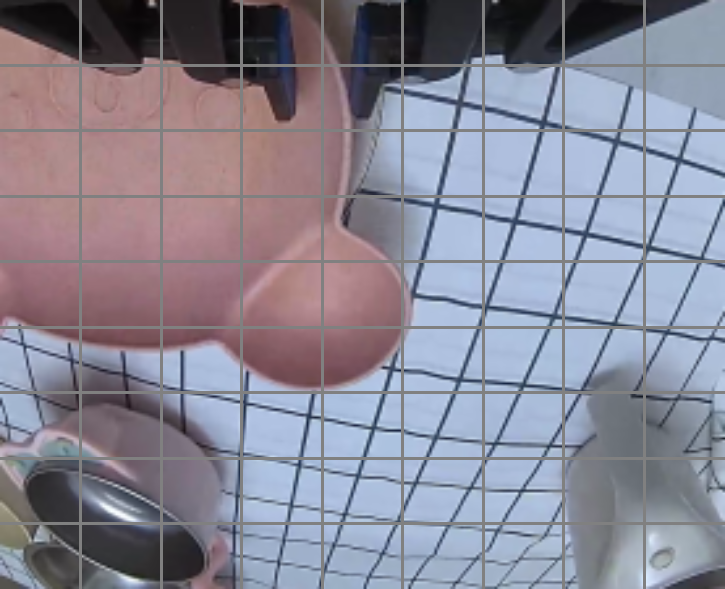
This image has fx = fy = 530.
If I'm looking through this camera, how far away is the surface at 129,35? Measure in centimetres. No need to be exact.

~8cm

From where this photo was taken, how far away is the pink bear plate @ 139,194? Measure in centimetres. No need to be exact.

~19cm

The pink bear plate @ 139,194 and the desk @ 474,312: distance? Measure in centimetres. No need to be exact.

~17cm

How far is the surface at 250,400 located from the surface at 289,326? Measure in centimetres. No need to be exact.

~12cm

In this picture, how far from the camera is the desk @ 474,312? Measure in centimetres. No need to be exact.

~26cm

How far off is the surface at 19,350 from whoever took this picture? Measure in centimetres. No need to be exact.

~30cm

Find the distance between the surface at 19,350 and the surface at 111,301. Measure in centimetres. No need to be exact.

~16cm

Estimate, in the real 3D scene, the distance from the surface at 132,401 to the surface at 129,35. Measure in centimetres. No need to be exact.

~28cm

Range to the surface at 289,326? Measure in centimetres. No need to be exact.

~20cm

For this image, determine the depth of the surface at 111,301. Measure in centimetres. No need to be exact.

~20cm

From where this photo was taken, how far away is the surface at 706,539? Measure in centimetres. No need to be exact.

~20cm

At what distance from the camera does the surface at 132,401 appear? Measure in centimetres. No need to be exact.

~31cm

